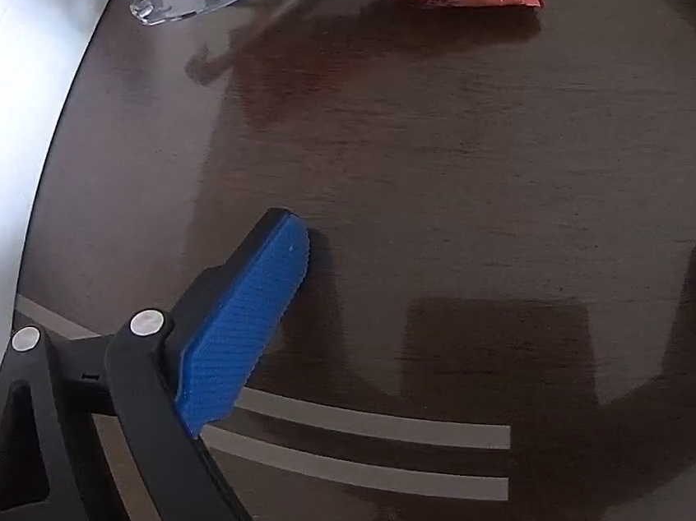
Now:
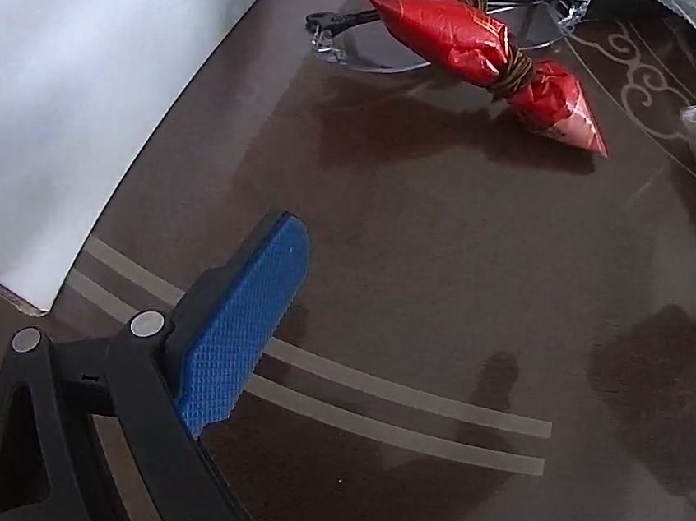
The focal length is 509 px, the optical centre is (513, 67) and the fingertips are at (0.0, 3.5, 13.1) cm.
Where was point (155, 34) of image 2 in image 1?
out of view
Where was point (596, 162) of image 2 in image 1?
[539, 16]
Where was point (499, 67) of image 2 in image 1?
out of view
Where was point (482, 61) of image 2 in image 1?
out of view
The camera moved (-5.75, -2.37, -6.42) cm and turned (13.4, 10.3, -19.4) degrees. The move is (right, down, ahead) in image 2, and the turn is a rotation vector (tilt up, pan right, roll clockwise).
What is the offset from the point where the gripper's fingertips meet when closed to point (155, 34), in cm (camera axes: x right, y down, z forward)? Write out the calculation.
In image 1: out of view, so can't triangulate
Depth by eye: about 12.5 cm
Right of the camera: about -10.8 cm
Down from the camera: about -1.0 cm
Offset = (right, down, depth) - fingertips = (-10.8, -1.0, 12.5) - (0.0, 3.5, 13.1) = (-10.8, -4.5, -0.6) cm
Is that point where the fingertips would close? no
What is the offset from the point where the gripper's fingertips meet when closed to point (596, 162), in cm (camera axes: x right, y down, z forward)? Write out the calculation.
In image 1: (539, 16)
Lens distortion: small
With the camera's turn undone = (539, 16) rotated by (-13.4, -10.3, 19.4) degrees = (444, 130)
Shift in x = 444 - 596 = -152 px
Pixels from centre = 444 - 513 = -69 px
Depth = (focal length * move right - pixels from centre * move ahead) / shift = (509 * (-5.75) - (-69) * (-6.42)) / (-152) = (-2926.75 - 442.98) / (-152) = -3369.73 / (-152) = 22.2 cm
Right of the camera = (x - centre x) * depth / focal length = (596 - 513) * 22.2 / 509 = 3.6 cm
Down from the camera = (y - centre y) * depth / focal length = (162 - 67) * 22.2 / 509 = 4.1 cm
Offset = (right, down, depth) - fingertips = (3.6, 4.1, 22.2) - (0.0, 3.5, 13.1) = (3.6, 0.6, 9.1) cm
Is that point where the fingertips would close? no
